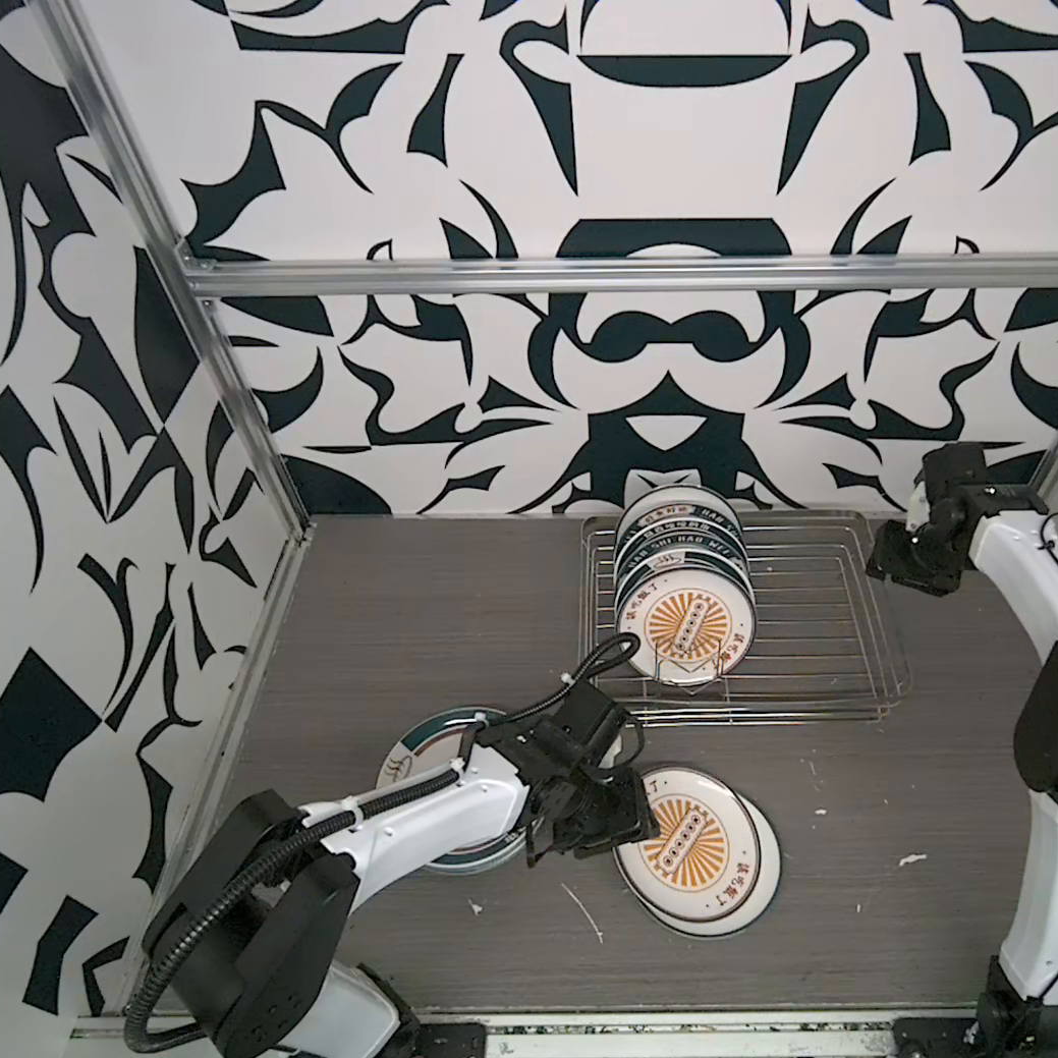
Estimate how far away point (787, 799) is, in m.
0.931
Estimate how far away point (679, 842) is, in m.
0.869
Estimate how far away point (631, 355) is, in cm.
106.0
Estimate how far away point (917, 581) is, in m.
0.902
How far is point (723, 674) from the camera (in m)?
1.015
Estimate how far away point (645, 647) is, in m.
1.000
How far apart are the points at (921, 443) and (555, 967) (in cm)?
89.5
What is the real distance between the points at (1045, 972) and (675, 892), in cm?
35.7
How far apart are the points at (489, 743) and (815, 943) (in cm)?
44.7
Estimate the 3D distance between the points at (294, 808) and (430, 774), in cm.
10.2
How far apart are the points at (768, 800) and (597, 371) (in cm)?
61.4
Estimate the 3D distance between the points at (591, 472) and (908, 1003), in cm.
81.7
